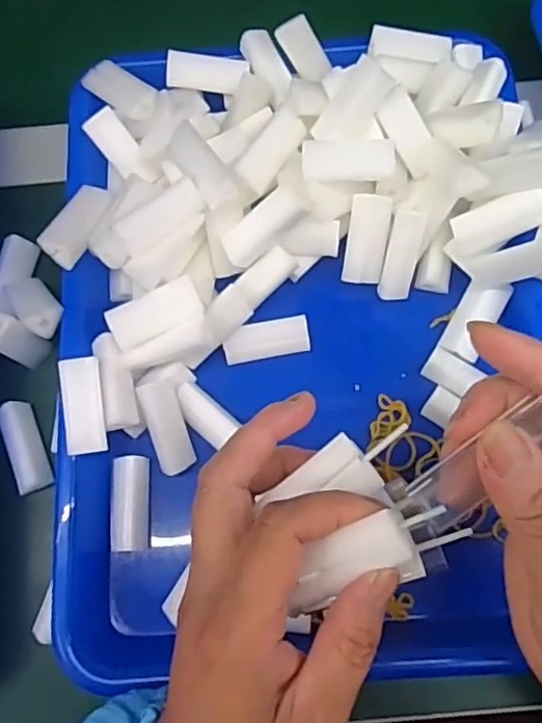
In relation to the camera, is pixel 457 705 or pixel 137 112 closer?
pixel 457 705

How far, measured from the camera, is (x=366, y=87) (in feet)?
0.994

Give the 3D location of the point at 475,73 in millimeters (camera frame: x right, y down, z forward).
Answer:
(110, -155, 329)

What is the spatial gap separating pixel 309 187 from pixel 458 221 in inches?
3.06

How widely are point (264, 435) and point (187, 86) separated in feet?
0.743

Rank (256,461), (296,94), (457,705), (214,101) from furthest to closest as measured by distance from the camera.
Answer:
(214,101) → (296,94) → (457,705) → (256,461)

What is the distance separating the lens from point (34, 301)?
0.324 meters

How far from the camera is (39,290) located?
0.332 m

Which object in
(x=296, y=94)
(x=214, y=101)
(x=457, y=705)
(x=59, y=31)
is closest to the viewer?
(x=457, y=705)

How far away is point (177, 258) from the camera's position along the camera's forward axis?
1.026 feet

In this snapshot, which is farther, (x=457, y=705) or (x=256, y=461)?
(x=457, y=705)

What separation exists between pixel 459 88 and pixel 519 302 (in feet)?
0.397

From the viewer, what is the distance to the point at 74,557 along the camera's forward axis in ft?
0.963

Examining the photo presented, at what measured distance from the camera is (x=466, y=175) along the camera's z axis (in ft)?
0.936

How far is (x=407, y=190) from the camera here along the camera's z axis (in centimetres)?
32.5

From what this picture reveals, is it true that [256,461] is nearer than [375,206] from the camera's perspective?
Yes

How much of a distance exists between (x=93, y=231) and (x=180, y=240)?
4.6 cm

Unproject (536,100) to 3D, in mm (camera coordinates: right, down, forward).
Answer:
(158, -156, 364)

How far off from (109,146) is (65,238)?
0.206 ft

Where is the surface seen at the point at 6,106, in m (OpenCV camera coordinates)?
(-0.322, -0.312, 0.758)

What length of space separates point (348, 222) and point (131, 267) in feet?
0.370

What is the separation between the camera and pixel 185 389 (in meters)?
0.317

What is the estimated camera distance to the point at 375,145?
302 mm
